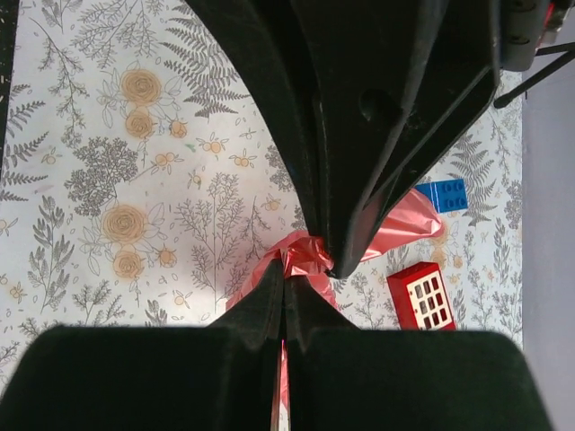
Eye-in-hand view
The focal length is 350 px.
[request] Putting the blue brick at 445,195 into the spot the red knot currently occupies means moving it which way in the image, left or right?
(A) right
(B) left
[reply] (B)
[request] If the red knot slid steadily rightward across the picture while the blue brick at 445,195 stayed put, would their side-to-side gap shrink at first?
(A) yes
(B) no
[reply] (A)
